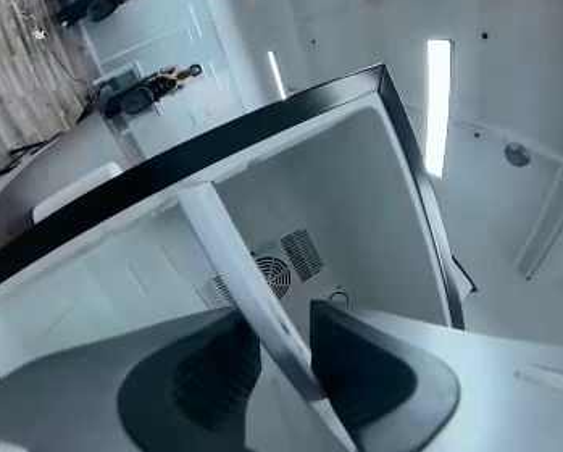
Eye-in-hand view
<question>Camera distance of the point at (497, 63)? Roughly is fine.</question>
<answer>Approximately 139 centimetres.</answer>
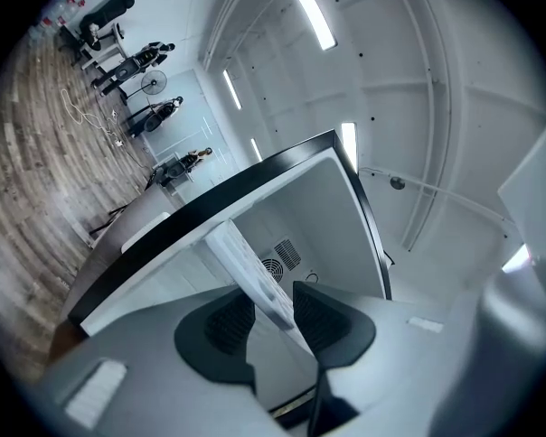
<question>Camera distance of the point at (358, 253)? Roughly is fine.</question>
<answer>Approximately 22 centimetres.</answer>
